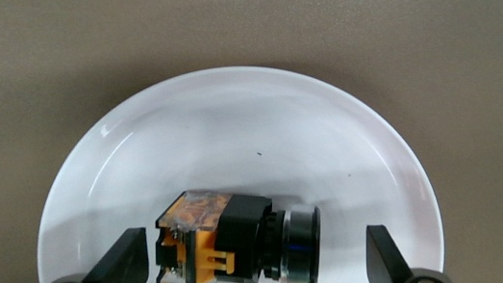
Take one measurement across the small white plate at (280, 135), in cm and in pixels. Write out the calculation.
True size ≈ 17.3 cm
Opposite edges: (48, 197), (434, 197)
Size in the image = 434 - 48 = 386 px
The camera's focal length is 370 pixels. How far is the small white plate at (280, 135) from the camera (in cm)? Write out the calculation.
Distance = focal length × true size / size in the image = 370 × 17.3 / 386 = 16.6 cm
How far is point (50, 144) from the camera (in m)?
0.177
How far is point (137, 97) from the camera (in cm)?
16.0
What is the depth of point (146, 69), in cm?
17.5
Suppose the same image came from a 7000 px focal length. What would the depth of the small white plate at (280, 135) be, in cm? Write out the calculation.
Distance = focal length × true size / size in the image = 7000 × 17.3 / 386 = 313.7 cm
